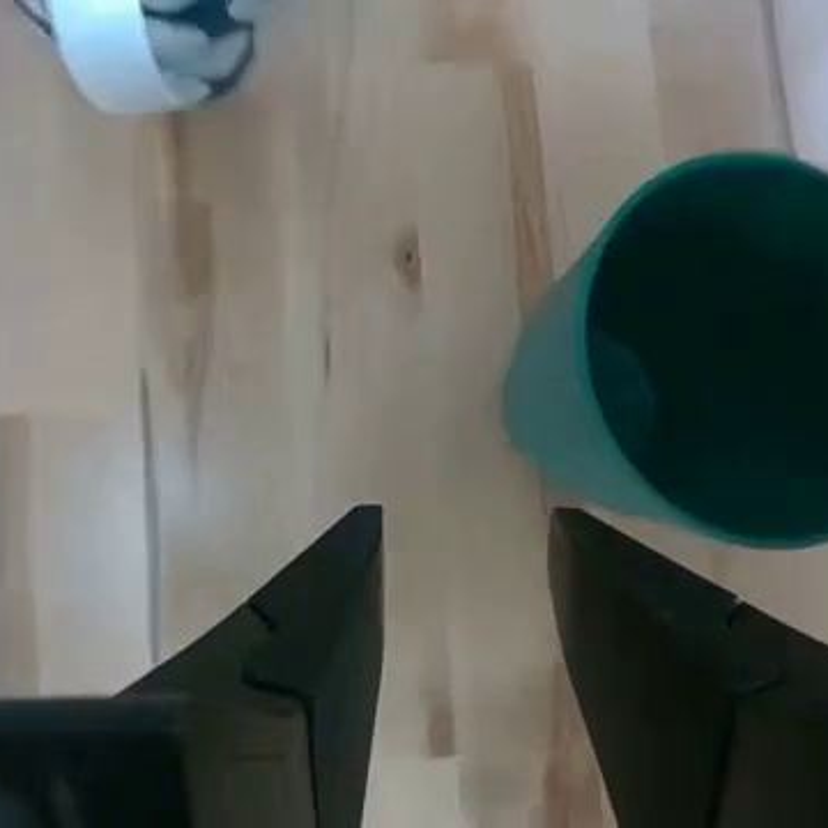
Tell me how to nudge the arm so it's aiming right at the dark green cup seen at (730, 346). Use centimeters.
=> In its own frame, the gripper should go toward the dark green cup seen at (730, 346) by 7.5 centimeters right and 0.1 centimeters up.
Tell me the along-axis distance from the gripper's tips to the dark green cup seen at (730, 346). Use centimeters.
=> Counting only the direction the gripper points, the dark green cup seen at (730, 346) is ahead of the jaw tips by 10.2 centimeters.
